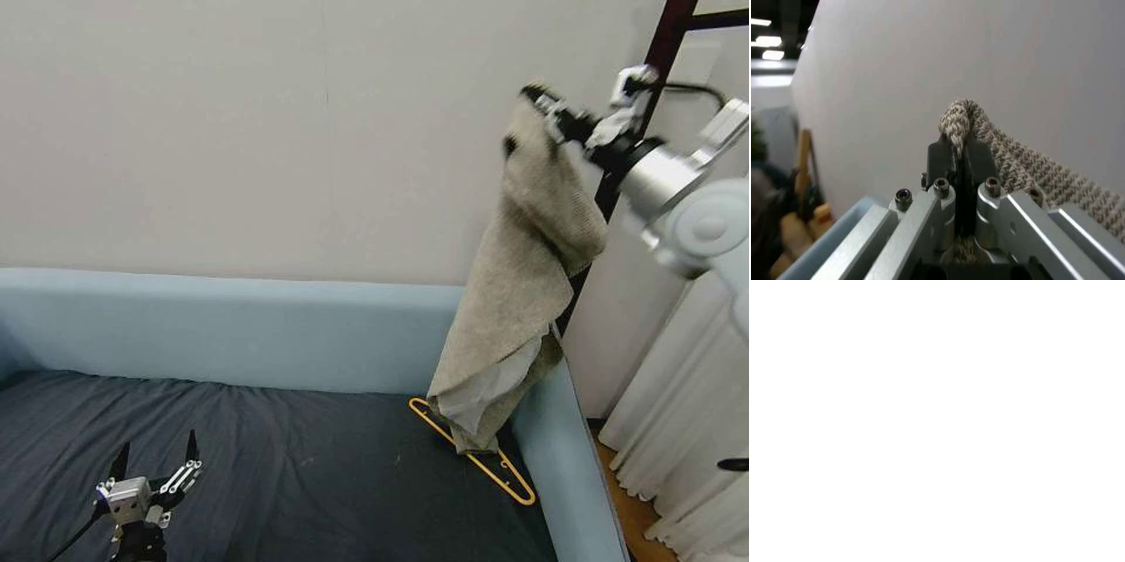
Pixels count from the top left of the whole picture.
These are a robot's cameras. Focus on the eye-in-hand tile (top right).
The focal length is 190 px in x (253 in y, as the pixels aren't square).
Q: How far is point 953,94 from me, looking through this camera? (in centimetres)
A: ~69.0 cm
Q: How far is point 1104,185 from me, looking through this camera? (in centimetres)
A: ~40.4 cm
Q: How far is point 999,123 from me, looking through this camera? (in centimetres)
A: ~56.6 cm
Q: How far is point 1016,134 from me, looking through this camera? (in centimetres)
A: ~53.2 cm
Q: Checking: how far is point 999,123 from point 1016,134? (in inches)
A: ~2.2 in
